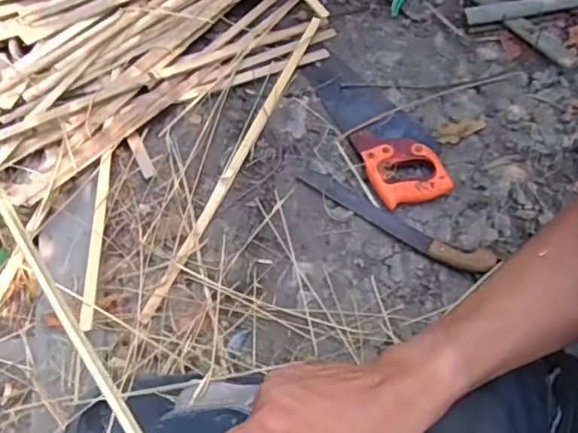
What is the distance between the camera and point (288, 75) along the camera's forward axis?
3.345 ft

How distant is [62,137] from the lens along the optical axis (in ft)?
3.01

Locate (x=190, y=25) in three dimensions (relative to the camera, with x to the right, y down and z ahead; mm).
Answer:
(-174, -338, 1045)

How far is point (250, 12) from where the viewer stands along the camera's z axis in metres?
1.08

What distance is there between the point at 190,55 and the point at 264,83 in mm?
138

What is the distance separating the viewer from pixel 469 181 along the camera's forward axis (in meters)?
0.92

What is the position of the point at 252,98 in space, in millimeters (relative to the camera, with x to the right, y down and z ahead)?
(-63, -204, 1021)

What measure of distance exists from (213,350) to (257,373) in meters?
0.08

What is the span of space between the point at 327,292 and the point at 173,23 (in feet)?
1.81

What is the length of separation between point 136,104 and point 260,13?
292 millimetres

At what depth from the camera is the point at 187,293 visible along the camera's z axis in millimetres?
859

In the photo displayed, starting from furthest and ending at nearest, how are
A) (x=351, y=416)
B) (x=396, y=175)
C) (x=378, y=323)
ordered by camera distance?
(x=396, y=175)
(x=378, y=323)
(x=351, y=416)

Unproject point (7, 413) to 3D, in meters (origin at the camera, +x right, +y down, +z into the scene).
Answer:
(-0.379, 0.265, 0.793)

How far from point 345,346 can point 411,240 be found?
0.608 feet

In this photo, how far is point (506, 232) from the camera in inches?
34.46

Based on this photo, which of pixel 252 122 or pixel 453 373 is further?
pixel 252 122

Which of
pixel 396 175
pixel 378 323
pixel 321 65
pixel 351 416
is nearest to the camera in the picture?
pixel 351 416

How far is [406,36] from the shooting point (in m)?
1.05

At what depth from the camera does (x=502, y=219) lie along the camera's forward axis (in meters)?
0.89

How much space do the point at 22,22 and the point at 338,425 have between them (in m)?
0.96

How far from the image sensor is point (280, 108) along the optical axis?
99.7 cm

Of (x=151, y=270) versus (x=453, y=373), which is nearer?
(x=453, y=373)
